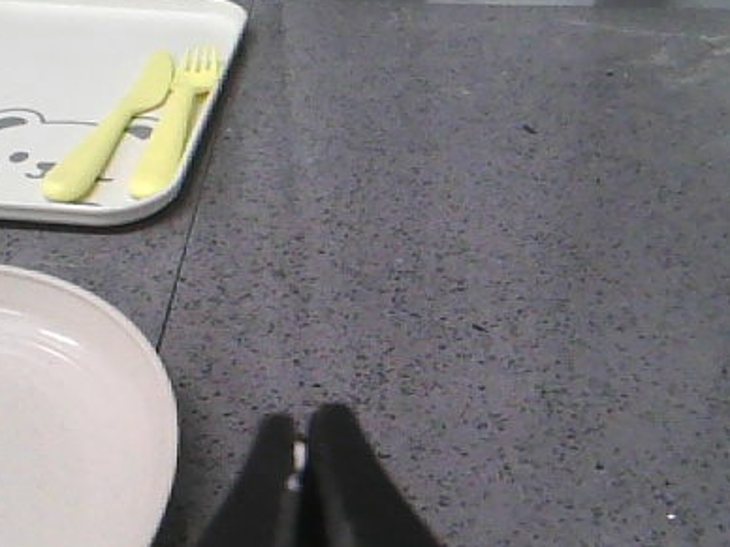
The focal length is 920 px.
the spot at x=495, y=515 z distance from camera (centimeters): 30
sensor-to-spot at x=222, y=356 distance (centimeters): 35
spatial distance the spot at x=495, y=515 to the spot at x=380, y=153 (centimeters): 24
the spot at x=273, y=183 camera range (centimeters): 46
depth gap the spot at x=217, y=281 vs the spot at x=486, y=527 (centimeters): 9
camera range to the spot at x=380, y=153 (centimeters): 49
